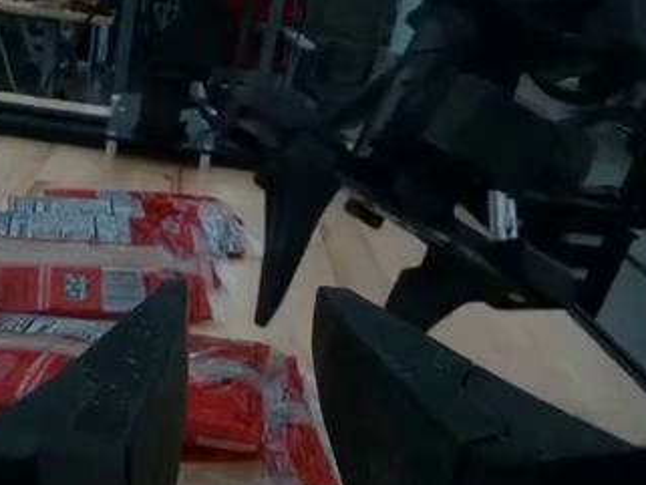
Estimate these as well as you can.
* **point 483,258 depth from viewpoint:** 32.0cm
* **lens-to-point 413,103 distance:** 29.5cm
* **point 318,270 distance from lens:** 57.6cm
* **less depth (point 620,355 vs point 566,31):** point 566,31
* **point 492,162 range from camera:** 27.5cm
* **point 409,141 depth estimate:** 29.4cm
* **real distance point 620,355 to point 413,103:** 35.1cm
